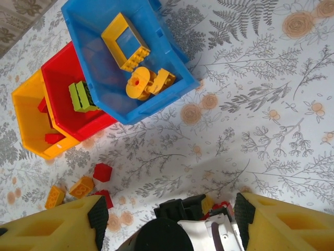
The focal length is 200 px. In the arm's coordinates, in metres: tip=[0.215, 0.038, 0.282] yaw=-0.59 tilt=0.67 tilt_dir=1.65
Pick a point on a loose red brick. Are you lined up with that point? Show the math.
Loose red brick: at (103, 172)
Where the gripper would land if lowered straight down: (241, 156)
Offset right in the image: about -0.281 m
Offset up in the image: about -0.038 m
Image right, in the arm's axes = (cos(yaw), sin(yaw)) = (cos(-0.59), sin(-0.59)) = (0.831, -0.556)
Image up, in the arm's axes = (-sin(yaw), cos(yaw)) = (0.556, 0.831)
Move = offset right * image right + offset up * image up = -0.281 * (0.831, -0.556) + (-0.038) * (0.556, 0.831) = (-0.255, 0.125) m
New position = tip + move = (0.215, 0.038) + (-0.255, 0.125) = (-0.040, 0.163) m
Distance to move = sqrt((-0.255)^2 + 0.125^2) = 0.284 m
Lined up (within 0.02 m)? 0.284 >= 0.02, so no
